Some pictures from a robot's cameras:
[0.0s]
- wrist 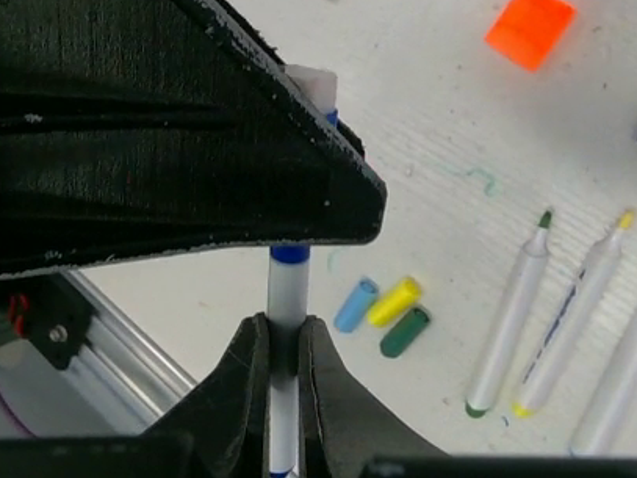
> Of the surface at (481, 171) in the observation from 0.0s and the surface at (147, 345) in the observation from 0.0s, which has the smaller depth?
surface at (481, 171) in the observation from 0.0s
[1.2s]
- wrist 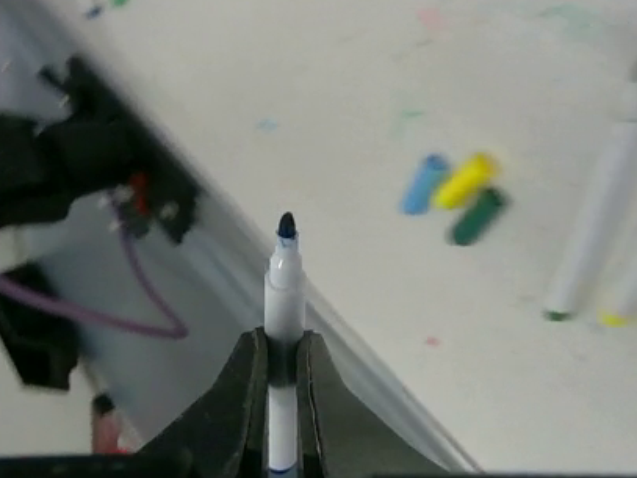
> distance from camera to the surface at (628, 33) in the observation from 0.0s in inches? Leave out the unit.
10.1
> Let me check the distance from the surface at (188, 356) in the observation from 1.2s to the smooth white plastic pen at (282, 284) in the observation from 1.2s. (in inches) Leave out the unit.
20.2
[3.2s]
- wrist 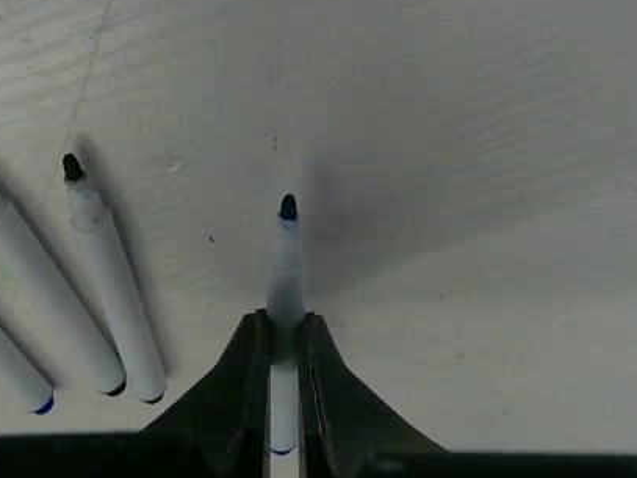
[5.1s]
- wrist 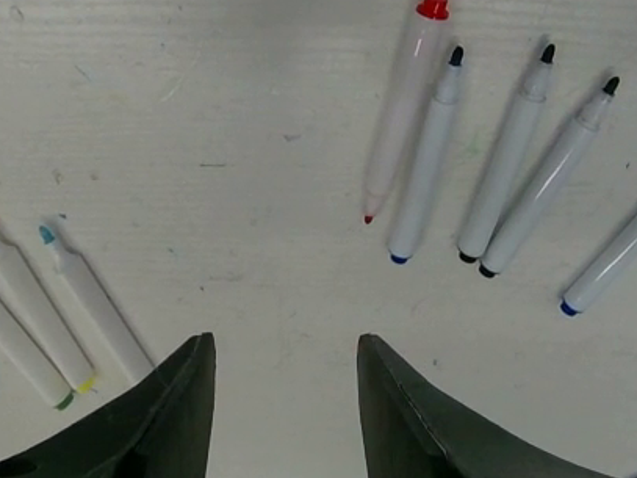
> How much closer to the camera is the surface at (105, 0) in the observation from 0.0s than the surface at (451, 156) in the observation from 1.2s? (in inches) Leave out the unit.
7.6
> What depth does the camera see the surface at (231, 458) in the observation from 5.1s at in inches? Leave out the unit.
14.2
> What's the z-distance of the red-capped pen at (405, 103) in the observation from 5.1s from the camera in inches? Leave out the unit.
7.8
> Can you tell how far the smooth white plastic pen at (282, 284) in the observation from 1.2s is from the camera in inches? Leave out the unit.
4.8
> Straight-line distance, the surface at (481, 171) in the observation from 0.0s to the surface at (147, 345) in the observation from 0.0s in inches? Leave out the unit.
10.5
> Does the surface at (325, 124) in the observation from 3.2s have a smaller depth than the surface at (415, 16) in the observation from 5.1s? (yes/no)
Yes.
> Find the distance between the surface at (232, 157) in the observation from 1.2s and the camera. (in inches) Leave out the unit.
16.5
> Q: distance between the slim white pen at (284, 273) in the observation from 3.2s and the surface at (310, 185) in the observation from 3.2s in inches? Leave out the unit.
0.8
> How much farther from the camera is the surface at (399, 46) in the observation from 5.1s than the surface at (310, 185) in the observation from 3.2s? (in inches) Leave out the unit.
2.3
